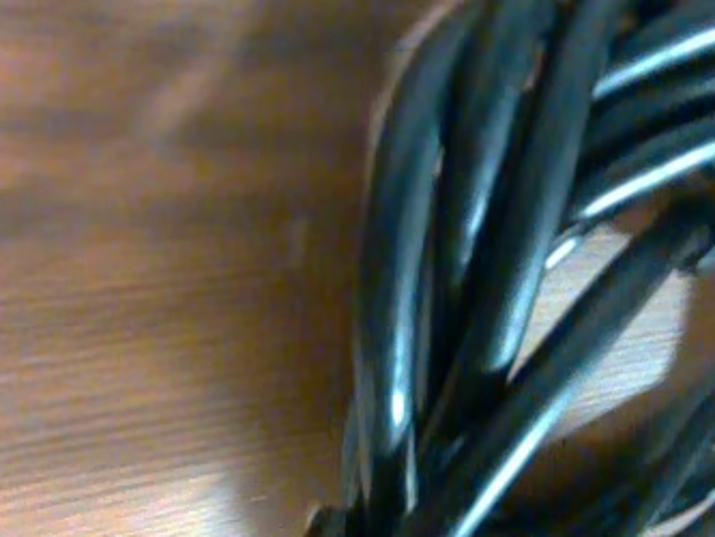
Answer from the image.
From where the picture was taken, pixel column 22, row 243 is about 8.8 cm away.
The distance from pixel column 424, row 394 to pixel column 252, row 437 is 3.5 cm.
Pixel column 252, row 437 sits 10.6 cm from the camera.
